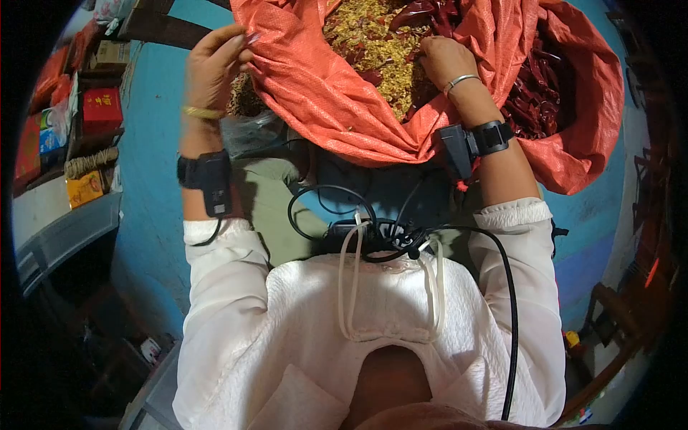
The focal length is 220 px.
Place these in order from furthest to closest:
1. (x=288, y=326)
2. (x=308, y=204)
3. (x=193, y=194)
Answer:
1. (x=308, y=204)
2. (x=193, y=194)
3. (x=288, y=326)

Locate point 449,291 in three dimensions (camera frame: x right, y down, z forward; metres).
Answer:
(0.111, 0.092, 0.214)

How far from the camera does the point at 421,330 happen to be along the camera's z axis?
0.166 meters

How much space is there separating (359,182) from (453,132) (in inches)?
18.53

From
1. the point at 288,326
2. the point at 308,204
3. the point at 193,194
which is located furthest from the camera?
the point at 308,204

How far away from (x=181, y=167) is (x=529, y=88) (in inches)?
22.23

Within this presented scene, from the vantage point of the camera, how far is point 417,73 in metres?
0.286

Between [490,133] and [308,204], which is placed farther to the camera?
[308,204]

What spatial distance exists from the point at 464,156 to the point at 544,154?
17.6 centimetres

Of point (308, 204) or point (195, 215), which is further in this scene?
point (308, 204)

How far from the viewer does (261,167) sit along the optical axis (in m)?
0.377

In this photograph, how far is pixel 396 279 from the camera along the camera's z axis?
0.733ft

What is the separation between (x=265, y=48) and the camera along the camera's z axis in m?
0.204

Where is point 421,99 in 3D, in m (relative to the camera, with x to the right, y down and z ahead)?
(0.115, -0.175, 0.308)

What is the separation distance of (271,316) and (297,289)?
5.5cm

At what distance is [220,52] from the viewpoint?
150mm

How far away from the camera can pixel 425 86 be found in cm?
29.6

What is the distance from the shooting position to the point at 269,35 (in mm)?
196

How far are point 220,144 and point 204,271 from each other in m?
0.156

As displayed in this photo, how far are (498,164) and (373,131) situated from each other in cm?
16.6

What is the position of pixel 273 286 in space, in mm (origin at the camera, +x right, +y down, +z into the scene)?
(-79, 80, 209)

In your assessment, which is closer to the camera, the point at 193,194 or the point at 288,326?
the point at 288,326

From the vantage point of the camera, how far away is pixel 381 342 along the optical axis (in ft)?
0.505
